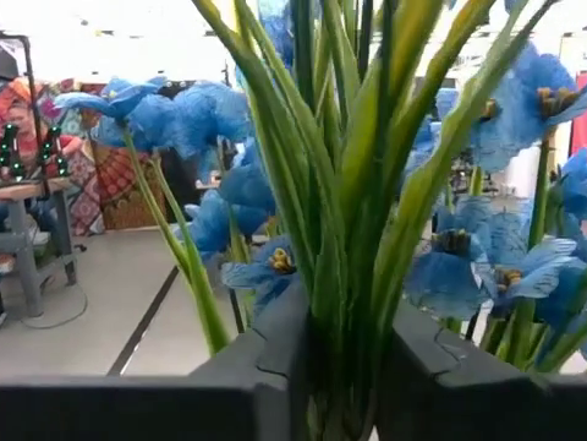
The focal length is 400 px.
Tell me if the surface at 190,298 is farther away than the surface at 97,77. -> No.
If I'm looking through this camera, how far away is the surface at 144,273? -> About 3.30 m.
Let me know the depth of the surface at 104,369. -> About 1.96 m.
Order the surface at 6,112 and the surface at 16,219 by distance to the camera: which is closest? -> The surface at 16,219.
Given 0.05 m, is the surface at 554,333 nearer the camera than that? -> No.
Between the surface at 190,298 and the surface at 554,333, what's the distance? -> About 2.82 m.
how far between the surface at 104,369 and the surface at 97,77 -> About 3.78 m.
